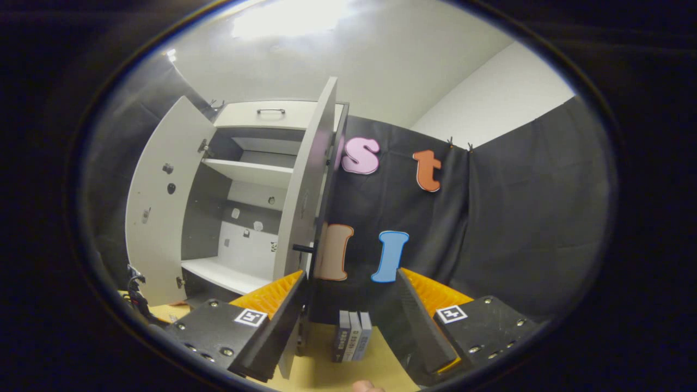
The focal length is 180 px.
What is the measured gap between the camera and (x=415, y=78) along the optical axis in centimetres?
120.0

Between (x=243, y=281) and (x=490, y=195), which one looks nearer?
(x=243, y=281)

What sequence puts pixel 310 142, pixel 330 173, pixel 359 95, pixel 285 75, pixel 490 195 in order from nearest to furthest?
pixel 310 142, pixel 330 173, pixel 490 195, pixel 285 75, pixel 359 95

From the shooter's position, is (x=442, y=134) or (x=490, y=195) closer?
(x=490, y=195)

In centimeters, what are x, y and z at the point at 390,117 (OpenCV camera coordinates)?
(50.8, -116.4, 191.2)

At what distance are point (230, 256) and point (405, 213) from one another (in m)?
0.917

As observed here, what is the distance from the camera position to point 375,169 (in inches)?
33.98

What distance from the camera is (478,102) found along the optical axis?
886 mm

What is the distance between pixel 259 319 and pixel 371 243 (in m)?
0.787

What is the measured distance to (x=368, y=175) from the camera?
866mm

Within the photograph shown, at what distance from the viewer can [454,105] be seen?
1.193 m

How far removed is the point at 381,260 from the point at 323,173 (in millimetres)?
574

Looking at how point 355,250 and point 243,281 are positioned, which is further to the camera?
point 355,250

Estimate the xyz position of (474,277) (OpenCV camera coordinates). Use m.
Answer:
(0.639, 0.451, 0.645)

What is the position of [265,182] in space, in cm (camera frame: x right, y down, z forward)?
(-37.3, -8.6, 70.7)

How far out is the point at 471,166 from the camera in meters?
0.904

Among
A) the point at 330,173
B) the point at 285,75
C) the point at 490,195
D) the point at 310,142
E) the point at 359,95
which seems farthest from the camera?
the point at 359,95

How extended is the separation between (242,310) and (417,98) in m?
2.077

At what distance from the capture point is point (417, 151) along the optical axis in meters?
0.921

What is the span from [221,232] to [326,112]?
31.79 inches

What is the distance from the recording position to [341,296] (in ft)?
2.476

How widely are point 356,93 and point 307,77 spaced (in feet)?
1.875

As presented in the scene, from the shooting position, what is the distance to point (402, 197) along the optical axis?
33.66 inches
